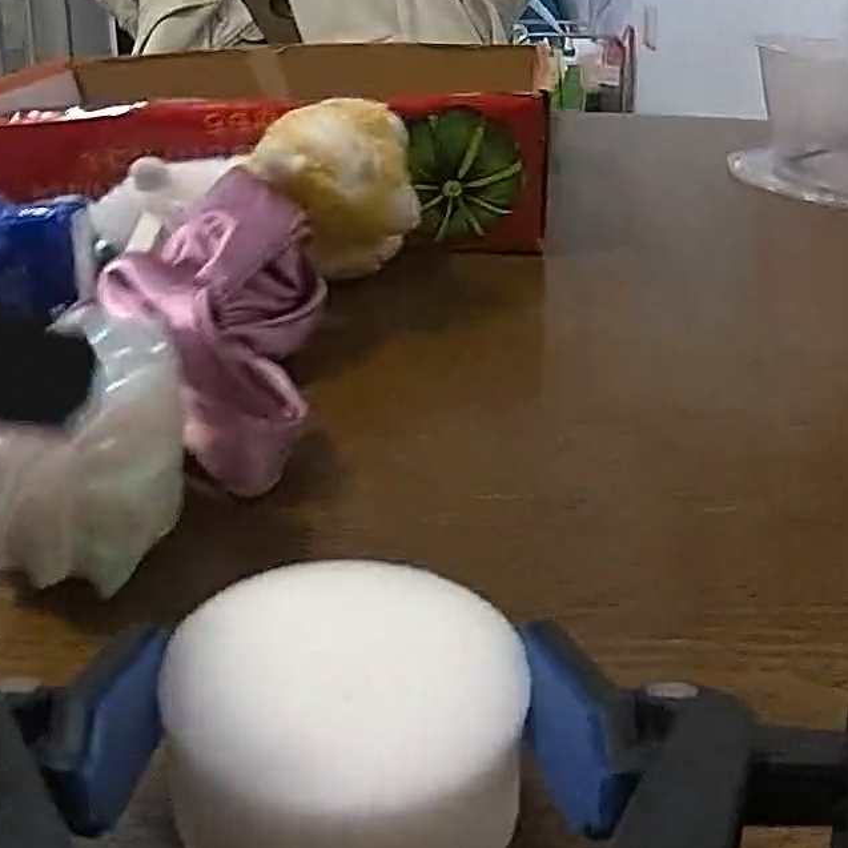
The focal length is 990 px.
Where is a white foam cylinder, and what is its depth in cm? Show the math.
Position in the image: (344, 750)
Edges: (164, 737), (525, 737)
Span in pixels = 525 - 164 = 361 px
Real span ≈ 4.4 cm
Depth = focal length * real span / span in pixels = 990 * 4.4 / 361 = 12.1 cm
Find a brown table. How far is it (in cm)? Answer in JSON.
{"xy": [810, 463], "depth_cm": 25.6}
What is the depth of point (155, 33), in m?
1.196
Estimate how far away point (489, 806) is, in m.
0.113
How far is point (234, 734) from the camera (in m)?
0.113
